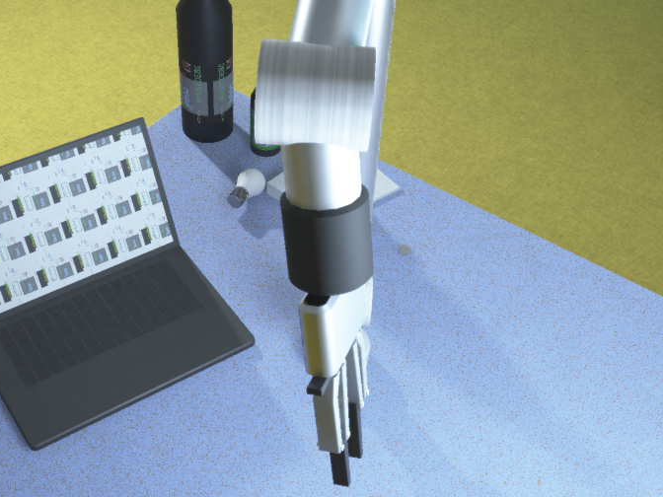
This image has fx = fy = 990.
### Which one's further back, the surface at <90, 450> or the bulb at pixel <247, 187>?
A. the surface at <90, 450>
B. the bulb at pixel <247, 187>
B

### which one is more distant the surface at <198, 187> or the surface at <338, 245>
A. the surface at <198, 187>
B. the surface at <338, 245>
A

### How far is the surface at <279, 380> from where the picture was taken?
A. 1.3 m
B. 0.8 m
A

### If you measured from the camera, would the surface at <166, 307> or the surface at <394, 160> be closer?
A. the surface at <166, 307>
B. the surface at <394, 160>
A

